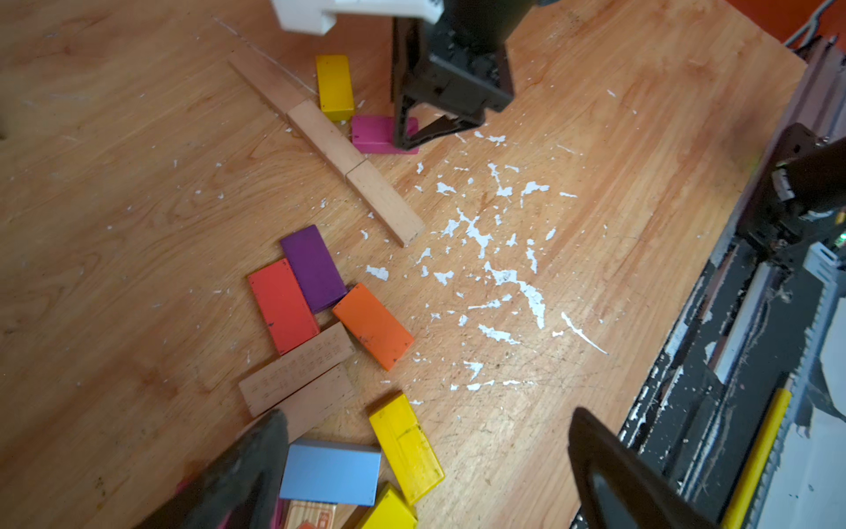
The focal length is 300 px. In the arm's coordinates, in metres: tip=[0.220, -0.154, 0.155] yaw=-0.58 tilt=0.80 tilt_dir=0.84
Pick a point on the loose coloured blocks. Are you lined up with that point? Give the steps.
Loose coloured blocks: at (293, 302)
Spot straight below the gripper: (401, 387)
Error right in the picture ≈ -0.082 m
Error up in the picture ≈ 0.058 m
Picture right, in the arm's axes = (cos(yaw), sin(yaw)) = (cos(-0.58), sin(-0.58)) = (0.836, -0.548)
Picture up, in the arm's axes = (-sin(yaw), cos(yaw)) = (0.548, 0.836)
Move = error right × picture right + error up × picture up = -0.082 × (0.836, -0.548) + 0.058 × (0.548, 0.836) = (-0.037, 0.093) m
New position = tip + move = (0.220, -0.154) + (-0.037, 0.093) = (0.183, -0.061) m
Distance to move = √((-0.037)² + 0.093²) = 0.100 m
Lined up (within 0.02 m)? 0.100 ≥ 0.02, so no
